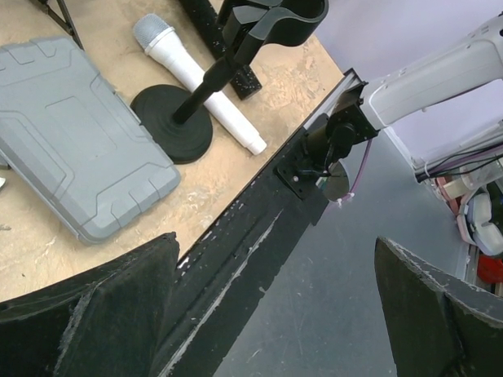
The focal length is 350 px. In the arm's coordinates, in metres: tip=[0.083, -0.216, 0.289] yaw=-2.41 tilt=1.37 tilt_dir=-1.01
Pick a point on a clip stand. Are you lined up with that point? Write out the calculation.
Clip stand: at (276, 17)
Going straight down, the gripper lands at: (108, 309)
Gap right in the image ≈ 0.026 m
Gap up in the image ≈ 0.206 m
Image right, in the arm's axes = (cos(yaw), sin(yaw)) = (cos(-2.41), sin(-2.41)) = (-0.744, -0.668)
Image up, in the arm's axes = (-sin(yaw), cos(yaw)) = (0.668, -0.744)
Move = gap right × image right + gap up × image up = 0.026 × (-0.744, -0.668) + 0.206 × (0.668, -0.744) = (0.118, -0.171) m
Goal = tip + move = (0.083, -0.216) + (0.118, -0.171) = (0.201, -0.387) m
Distance to move = √(0.118² + (-0.171)²) = 0.208 m
Lined up (within 0.02 m)? 0.208 ≥ 0.02, so no
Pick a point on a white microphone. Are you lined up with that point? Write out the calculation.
White microphone: at (156, 37)
Going straight down, the gripper lands at: (108, 309)
Gap right in the image ≈ -0.025 m, after correcting for the viewing angle (in raw pixels, the point is right of the landing spot)
Gap up in the image ≈ 0.318 m
Image right, in the arm's axes = (cos(yaw), sin(yaw)) = (cos(-2.41), sin(-2.41)) = (-0.744, -0.668)
Image up, in the arm's axes = (-sin(yaw), cos(yaw)) = (0.668, -0.744)
Move = gap right × image right + gap up × image up = -0.025 × (-0.744, -0.668) + 0.318 × (0.668, -0.744) = (0.231, -0.220) m
Goal = tip + move = (0.083, -0.216) + (0.231, -0.220) = (0.314, -0.436) m
Distance to move = √(0.231² + (-0.220)²) = 0.319 m
Lined up (within 0.02 m)? 0.319 ≥ 0.02, so no
